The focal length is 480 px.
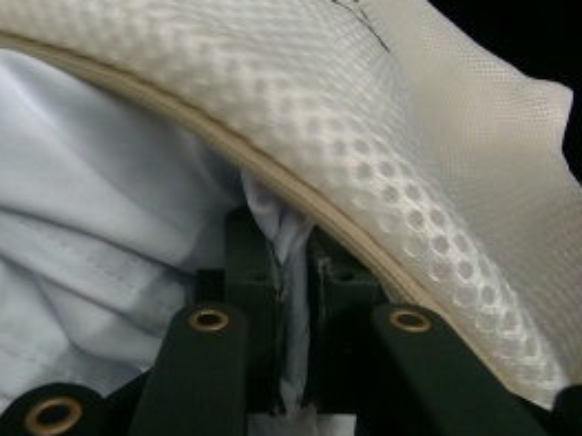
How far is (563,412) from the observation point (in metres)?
0.06

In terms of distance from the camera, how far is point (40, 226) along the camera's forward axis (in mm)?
87

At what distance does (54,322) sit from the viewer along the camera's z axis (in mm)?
96

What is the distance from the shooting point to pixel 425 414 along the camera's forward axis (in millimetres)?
54

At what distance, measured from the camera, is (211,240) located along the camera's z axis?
0.316 ft

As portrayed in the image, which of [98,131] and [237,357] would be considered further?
[98,131]

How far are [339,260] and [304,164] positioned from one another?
0.055ft

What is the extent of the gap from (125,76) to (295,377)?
5.9 centimetres

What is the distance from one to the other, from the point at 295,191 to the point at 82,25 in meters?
0.05

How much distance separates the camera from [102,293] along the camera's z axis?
0.300 ft

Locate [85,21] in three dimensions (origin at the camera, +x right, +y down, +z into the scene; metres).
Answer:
(-0.035, -0.033, 0.077)

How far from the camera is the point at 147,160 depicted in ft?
0.29

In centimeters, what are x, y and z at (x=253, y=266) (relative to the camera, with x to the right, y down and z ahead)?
(-0.6, 0.8, 7.8)

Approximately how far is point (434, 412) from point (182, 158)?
60 mm

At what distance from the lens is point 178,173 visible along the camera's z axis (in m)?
0.09

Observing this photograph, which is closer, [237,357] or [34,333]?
[237,357]
